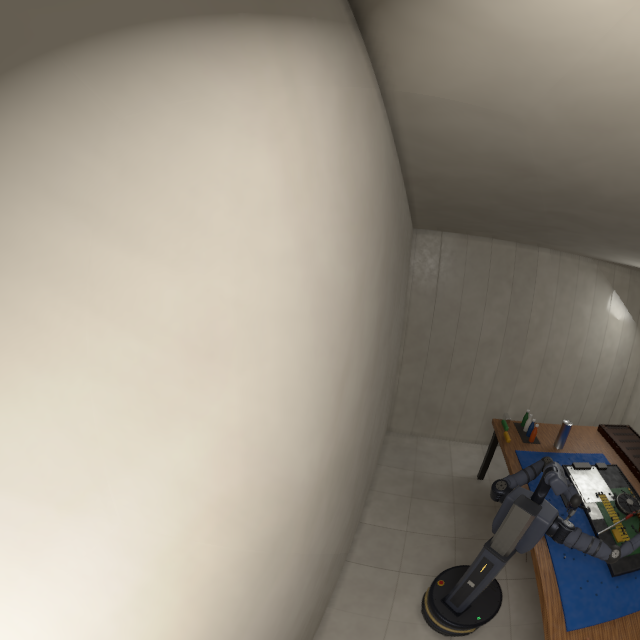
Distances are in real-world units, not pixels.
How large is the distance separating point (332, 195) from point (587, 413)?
4.53m

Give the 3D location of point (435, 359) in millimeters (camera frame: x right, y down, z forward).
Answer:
(1375, 470, 3344)

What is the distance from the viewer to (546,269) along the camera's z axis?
271.1 centimetres

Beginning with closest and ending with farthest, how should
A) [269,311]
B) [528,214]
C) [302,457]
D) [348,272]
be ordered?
[269,311], [302,457], [348,272], [528,214]

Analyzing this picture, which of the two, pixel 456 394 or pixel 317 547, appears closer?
pixel 317 547

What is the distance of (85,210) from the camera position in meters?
0.08

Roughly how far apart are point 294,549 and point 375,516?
2381mm

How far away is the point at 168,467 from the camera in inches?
5.17

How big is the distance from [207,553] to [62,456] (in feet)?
0.50

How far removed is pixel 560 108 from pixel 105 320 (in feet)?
2.80

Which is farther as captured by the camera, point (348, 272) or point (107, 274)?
point (348, 272)

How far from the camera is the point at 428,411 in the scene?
3.48 meters

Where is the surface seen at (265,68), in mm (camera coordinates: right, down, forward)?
(-38, -176, 153)

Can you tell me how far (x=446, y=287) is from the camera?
3163mm

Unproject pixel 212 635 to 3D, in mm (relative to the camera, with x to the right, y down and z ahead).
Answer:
(-105, 307, 157)

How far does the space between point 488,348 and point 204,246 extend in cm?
361.7

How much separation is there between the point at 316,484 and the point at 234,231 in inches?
17.20

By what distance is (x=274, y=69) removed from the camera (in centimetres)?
16.3

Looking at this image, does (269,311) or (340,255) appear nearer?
(269,311)

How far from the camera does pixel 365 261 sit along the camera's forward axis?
576mm

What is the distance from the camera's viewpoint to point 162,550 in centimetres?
12.0

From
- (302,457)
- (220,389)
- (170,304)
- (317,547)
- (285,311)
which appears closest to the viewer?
(170,304)

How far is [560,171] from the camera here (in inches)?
28.61
